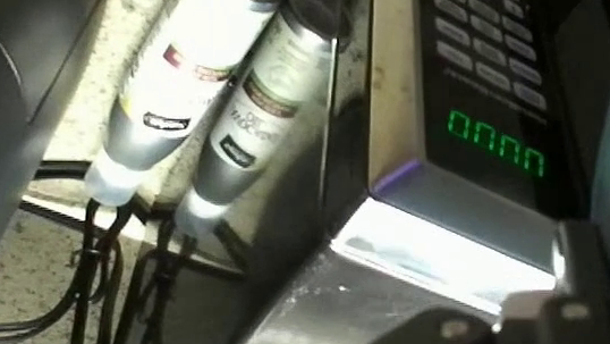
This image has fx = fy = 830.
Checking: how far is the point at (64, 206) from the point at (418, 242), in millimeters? Around 454 mm, point to point.
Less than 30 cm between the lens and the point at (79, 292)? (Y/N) N
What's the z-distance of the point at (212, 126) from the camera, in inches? Roughly 23.0 in.
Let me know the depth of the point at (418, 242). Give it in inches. 10.4 in or so.
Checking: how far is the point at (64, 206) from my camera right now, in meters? Somewhere near 0.666 m.
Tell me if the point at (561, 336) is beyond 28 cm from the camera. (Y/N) N
